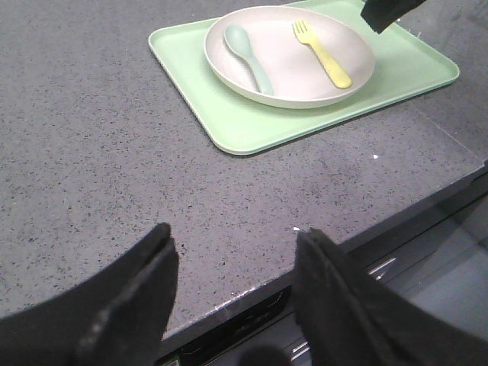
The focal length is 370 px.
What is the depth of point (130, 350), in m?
0.080
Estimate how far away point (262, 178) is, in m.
0.382
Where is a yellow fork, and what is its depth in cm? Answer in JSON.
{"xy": [306, 36], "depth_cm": 55.5}
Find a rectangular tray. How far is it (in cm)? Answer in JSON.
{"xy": [242, 126], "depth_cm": 42.7}
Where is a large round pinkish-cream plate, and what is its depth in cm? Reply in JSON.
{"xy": [302, 85], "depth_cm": 48.0}
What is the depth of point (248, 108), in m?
0.447
